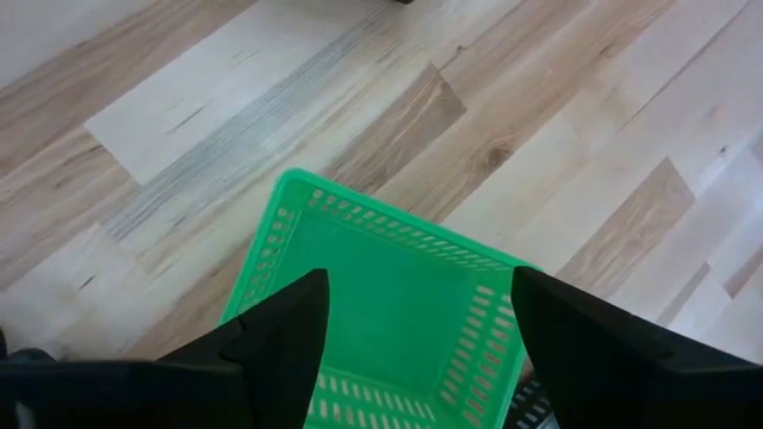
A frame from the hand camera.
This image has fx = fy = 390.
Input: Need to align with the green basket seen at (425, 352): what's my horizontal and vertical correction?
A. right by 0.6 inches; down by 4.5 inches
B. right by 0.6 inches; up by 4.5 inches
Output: A
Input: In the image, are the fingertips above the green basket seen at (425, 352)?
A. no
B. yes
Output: B
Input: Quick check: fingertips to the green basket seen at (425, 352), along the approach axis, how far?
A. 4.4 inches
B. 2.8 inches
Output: A
